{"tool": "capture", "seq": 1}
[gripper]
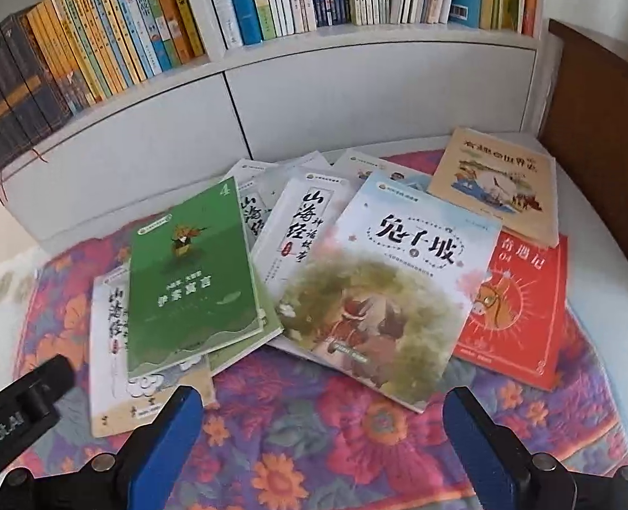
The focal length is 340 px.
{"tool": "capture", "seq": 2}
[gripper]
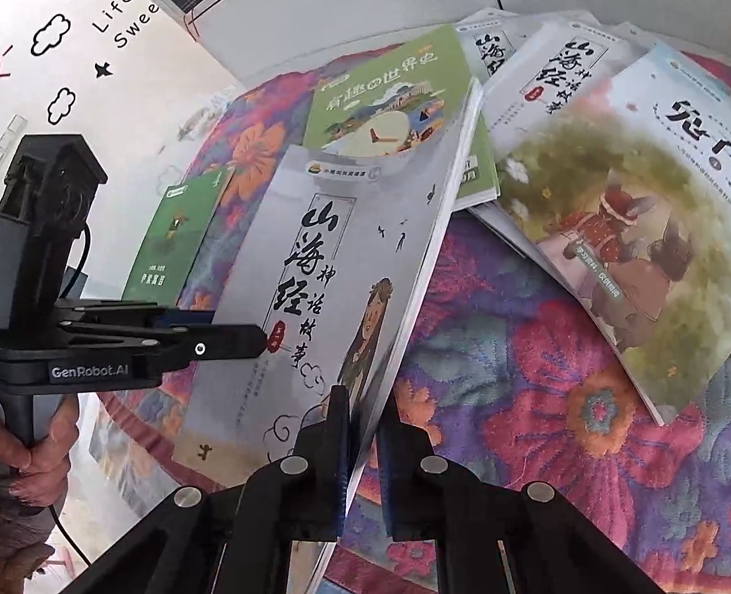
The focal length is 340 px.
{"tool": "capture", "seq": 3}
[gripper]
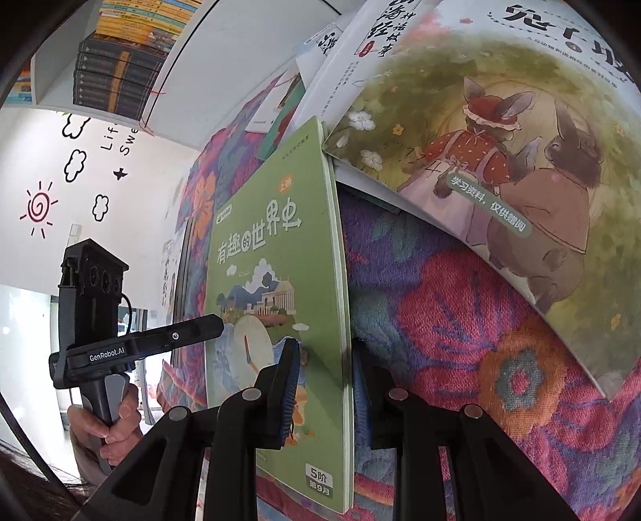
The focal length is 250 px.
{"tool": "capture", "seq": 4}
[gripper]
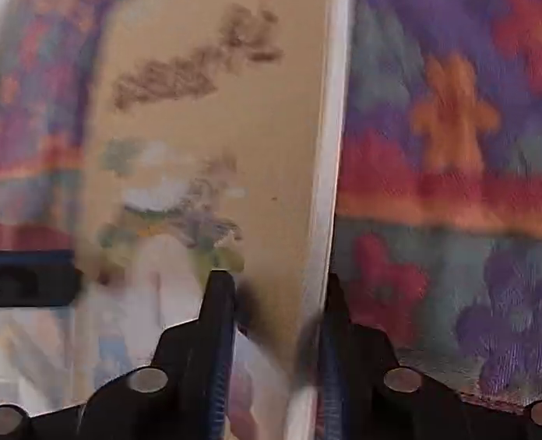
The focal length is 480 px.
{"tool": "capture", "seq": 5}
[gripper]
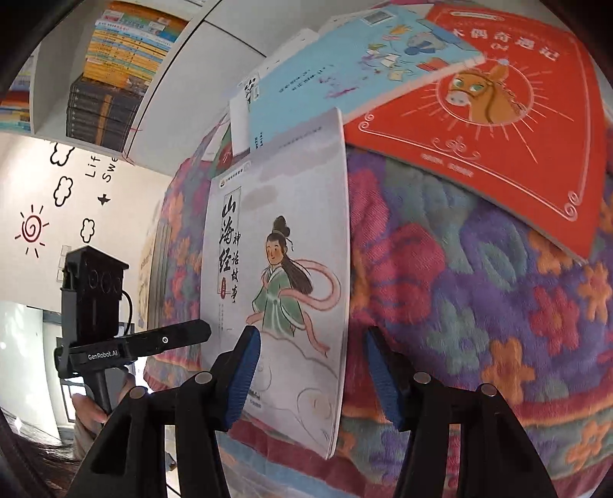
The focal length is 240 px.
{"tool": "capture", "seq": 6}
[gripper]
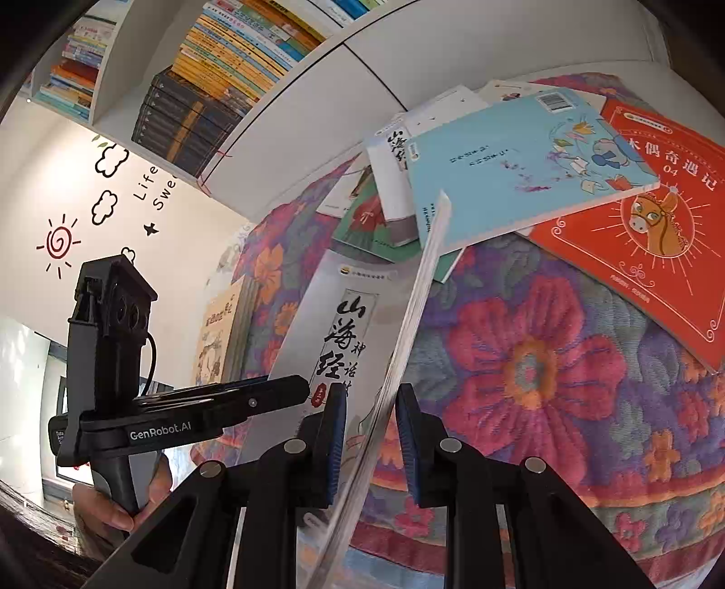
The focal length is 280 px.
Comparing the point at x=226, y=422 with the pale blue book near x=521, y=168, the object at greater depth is the pale blue book near x=521, y=168.
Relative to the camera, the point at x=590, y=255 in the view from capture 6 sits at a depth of 0.135 m.
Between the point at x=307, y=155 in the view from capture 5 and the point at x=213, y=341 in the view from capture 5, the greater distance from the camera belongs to the point at x=213, y=341 in the view from capture 5.
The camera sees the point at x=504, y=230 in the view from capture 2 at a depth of 0.173 m.
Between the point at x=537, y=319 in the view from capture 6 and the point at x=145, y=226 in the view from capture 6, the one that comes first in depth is the point at x=537, y=319 in the view from capture 6.
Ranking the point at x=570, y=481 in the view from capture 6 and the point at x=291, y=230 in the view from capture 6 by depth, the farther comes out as the point at x=291, y=230 in the view from capture 6.
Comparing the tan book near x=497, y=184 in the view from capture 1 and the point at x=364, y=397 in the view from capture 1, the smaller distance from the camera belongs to the point at x=364, y=397 in the view from capture 1.
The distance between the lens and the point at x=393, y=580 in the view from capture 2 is 0.139 m.
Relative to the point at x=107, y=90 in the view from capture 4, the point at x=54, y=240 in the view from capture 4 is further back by 0.052 m.
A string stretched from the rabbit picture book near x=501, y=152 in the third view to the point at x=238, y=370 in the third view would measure 0.193 m.
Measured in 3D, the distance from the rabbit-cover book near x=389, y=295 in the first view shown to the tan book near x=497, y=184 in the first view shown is 0.241 m.
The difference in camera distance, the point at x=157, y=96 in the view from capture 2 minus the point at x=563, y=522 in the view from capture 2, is 1.202 m.
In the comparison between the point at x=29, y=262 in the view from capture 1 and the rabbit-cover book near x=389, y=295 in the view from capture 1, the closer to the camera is the rabbit-cover book near x=389, y=295 in the view from capture 1.
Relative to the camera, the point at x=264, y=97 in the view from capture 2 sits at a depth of 0.412 m.
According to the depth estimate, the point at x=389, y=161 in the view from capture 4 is 0.117 m from the camera.
